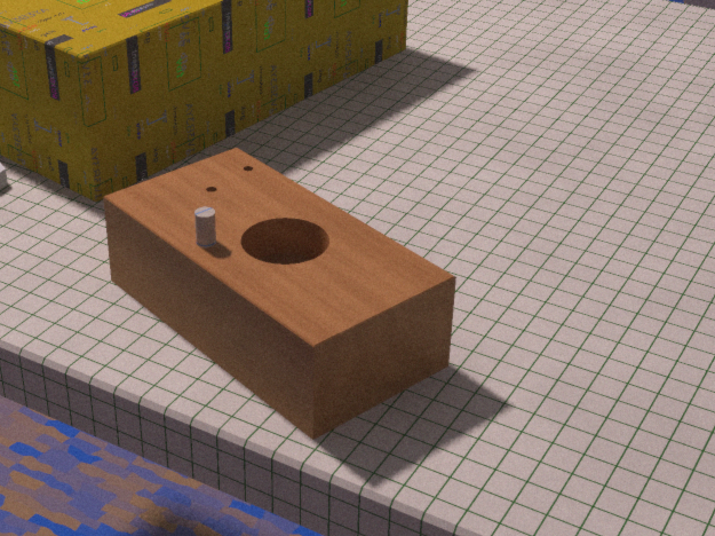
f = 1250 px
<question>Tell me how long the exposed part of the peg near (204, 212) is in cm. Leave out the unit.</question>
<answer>1.3</answer>
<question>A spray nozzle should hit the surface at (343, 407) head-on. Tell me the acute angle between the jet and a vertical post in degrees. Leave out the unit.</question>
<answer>90</answer>
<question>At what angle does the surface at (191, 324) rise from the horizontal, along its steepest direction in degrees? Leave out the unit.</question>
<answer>90</answer>
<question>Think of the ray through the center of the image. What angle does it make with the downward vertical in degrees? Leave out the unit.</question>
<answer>57</answer>
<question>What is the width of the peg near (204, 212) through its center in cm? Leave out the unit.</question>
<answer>0.8</answer>
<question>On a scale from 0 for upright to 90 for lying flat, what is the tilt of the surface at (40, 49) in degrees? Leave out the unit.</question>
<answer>0</answer>
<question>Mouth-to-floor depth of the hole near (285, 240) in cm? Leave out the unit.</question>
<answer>1.6</answer>
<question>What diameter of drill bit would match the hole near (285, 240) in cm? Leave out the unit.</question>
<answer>3.4</answer>
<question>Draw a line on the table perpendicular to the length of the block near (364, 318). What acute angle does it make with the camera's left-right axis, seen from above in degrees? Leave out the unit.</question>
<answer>43</answer>
